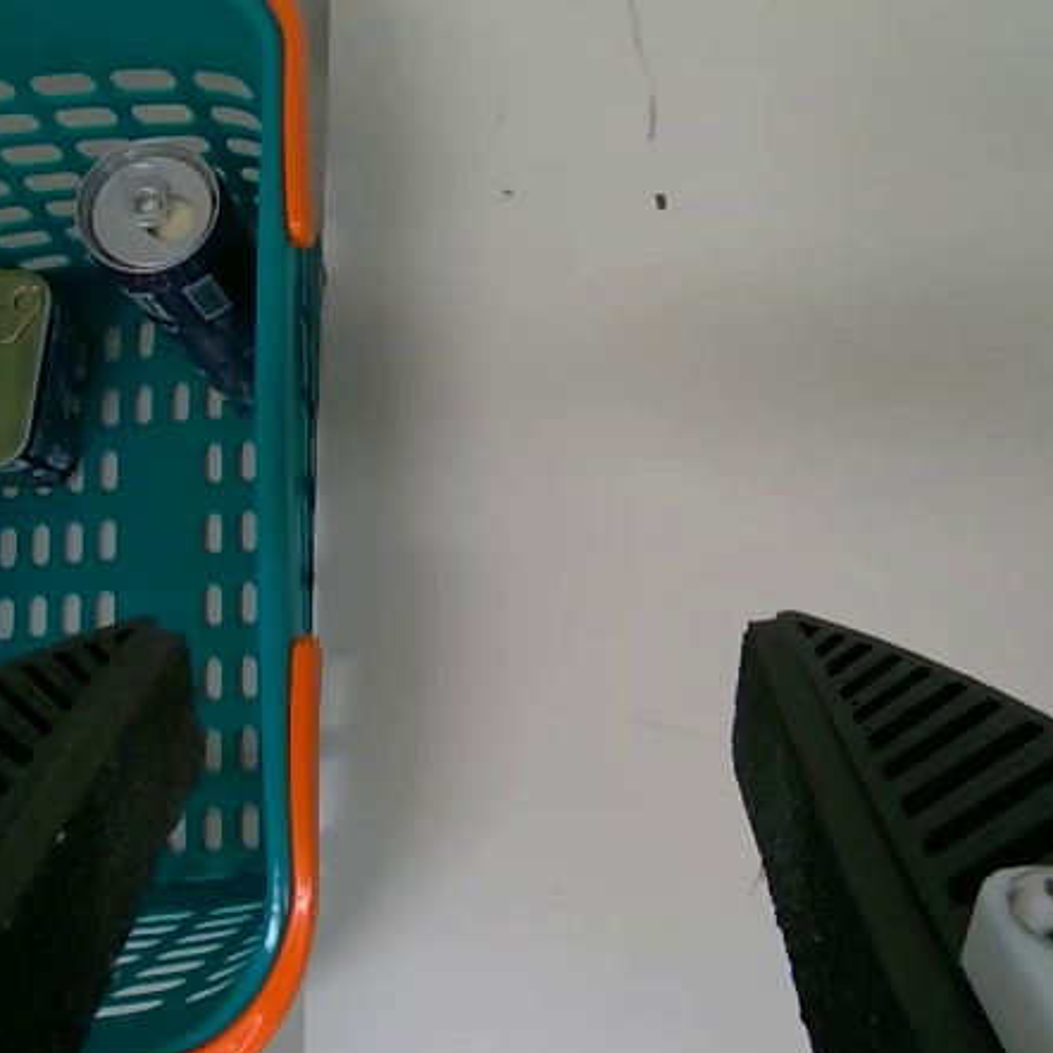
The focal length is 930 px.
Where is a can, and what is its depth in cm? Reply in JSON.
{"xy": [156, 215], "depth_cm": 34.1}
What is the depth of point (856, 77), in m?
0.355
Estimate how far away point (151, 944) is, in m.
0.378
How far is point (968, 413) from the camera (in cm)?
33.0
